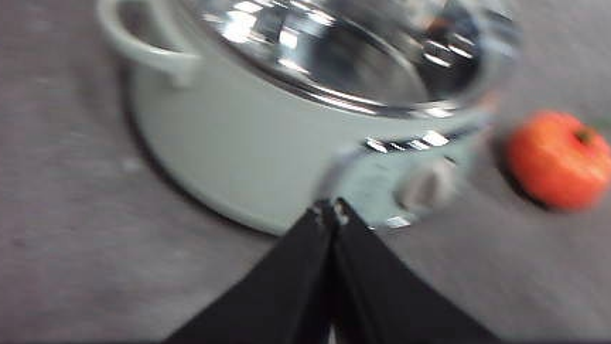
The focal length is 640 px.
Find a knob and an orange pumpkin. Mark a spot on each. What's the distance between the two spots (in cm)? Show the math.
Knob: pixel (427, 188), depth ≈ 36.9 cm
Orange pumpkin: pixel (563, 160), depth ≈ 49.4 cm
Offset across the image ≈ 12.3 cm
Depth offset = 49.4 − 36.9 = 12.5 cm
Total distance = √(offset across the image² + depth offset²) = √(12.3² + 12.5²) = 17.5 cm
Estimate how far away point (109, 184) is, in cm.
41.5
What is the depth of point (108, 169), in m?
0.42
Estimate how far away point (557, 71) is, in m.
0.69
